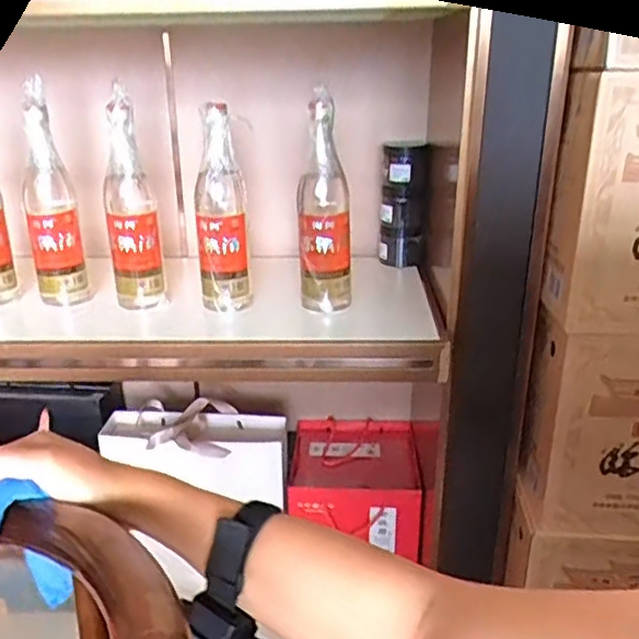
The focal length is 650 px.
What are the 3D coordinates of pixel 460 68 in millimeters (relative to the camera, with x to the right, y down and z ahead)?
(159, -283, 734)

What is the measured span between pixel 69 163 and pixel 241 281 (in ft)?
1.366

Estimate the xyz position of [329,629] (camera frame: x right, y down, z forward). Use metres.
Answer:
(0.006, 0.172, 0.362)

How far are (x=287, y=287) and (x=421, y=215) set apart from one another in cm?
25.3

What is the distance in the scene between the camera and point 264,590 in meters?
0.385

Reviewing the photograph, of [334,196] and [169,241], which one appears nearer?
[334,196]

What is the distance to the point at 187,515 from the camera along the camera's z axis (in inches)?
16.54

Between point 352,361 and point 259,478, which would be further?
point 259,478

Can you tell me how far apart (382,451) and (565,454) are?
426 millimetres

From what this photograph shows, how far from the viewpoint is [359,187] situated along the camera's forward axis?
1.028m

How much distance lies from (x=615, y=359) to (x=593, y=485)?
0.549ft

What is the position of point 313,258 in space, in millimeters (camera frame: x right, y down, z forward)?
(-8, -78, 837)

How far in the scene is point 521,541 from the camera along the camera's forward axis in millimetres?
845

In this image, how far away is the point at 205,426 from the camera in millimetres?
1084

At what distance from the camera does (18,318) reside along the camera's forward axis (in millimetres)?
933

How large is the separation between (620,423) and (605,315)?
140 millimetres

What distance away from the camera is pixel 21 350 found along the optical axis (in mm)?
785

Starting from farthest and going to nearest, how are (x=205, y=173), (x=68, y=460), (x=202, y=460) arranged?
(x=202, y=460) > (x=205, y=173) > (x=68, y=460)

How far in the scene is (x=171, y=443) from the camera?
3.260 feet

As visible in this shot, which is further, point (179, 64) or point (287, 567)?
point (179, 64)

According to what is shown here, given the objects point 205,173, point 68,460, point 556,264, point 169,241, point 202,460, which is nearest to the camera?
point 68,460

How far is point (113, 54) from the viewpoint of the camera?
3.199ft

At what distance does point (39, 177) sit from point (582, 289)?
0.667m
